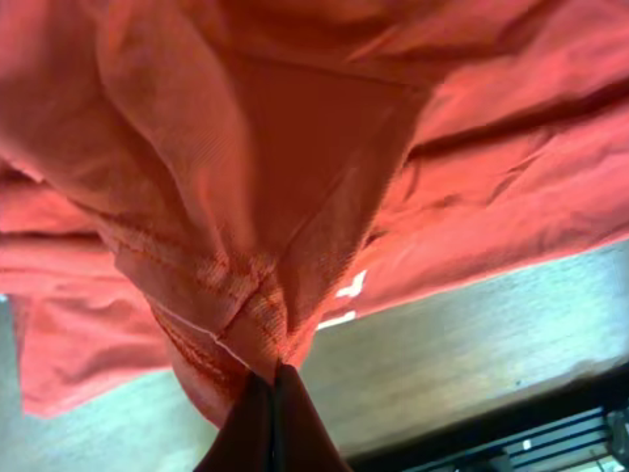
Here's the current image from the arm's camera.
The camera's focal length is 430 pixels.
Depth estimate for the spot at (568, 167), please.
roughly 241 millimeters
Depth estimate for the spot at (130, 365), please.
roughly 247 millimeters
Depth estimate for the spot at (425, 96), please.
roughly 205 millimeters
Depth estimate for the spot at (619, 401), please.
roughly 358 millimeters
